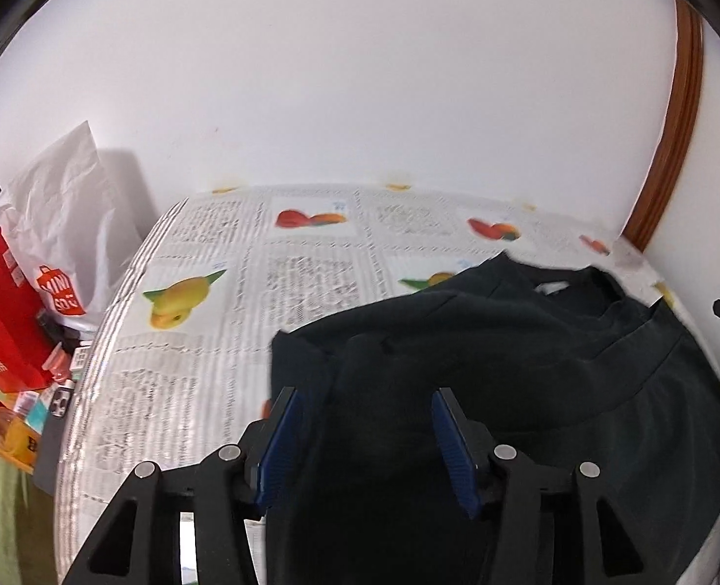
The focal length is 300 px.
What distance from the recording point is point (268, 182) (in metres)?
0.390

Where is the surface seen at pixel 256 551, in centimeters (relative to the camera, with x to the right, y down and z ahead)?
(-5.2, 12.4, 10.1)

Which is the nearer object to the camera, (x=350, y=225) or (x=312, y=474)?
(x=312, y=474)

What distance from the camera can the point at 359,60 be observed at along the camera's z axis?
0.295 metres

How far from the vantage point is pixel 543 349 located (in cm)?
20.0

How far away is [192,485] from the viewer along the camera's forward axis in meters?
0.062

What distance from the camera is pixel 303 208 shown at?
1.126ft

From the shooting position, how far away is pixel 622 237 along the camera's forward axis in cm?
44.3

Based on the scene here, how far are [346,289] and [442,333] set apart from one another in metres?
0.085

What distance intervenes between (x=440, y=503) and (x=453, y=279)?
0.176 meters

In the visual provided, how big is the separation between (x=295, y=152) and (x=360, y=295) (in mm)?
244

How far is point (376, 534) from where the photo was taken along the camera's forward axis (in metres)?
0.111

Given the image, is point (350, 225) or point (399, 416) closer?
point (399, 416)

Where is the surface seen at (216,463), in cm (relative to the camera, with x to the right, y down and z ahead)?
(-3.9, 4.6, 6.6)

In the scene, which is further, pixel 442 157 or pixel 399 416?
pixel 442 157

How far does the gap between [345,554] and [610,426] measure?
7.68 inches

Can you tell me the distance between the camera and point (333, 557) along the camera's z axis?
0.100 meters

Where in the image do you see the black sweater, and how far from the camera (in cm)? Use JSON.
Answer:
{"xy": [518, 359], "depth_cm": 19.0}
